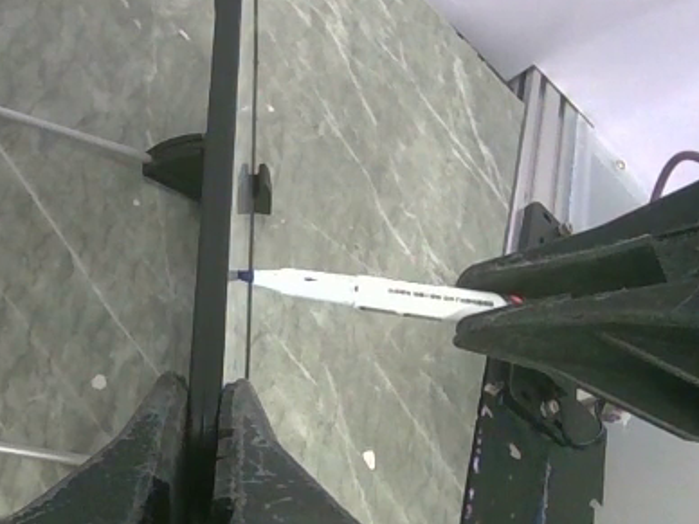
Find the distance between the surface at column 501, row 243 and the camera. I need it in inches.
That's 23.8 inches.

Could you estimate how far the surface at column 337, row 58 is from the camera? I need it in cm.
Approximately 55.4 centimeters.

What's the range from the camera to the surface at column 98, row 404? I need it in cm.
It's about 31.6 centimeters away.

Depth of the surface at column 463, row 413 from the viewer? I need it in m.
Its depth is about 0.489 meters.

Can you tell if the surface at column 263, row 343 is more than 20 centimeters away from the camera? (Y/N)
Y.

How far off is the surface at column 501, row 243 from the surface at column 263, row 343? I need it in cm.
Roughly 26.7 centimeters.

